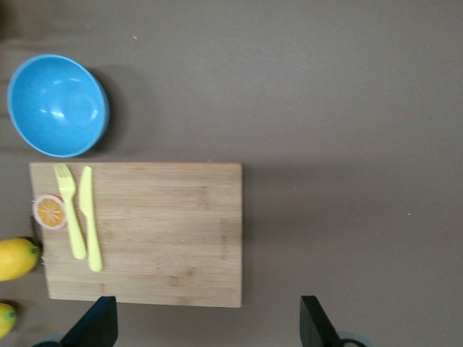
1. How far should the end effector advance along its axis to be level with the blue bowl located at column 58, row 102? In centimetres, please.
30.3 centimetres
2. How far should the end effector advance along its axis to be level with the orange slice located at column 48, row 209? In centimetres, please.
32.6 centimetres
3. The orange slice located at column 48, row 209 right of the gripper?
nope
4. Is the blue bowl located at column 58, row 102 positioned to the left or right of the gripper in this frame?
left
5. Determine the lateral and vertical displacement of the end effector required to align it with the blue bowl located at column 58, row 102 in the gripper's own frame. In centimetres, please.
24.0 centimetres to the left, 15.8 centimetres up
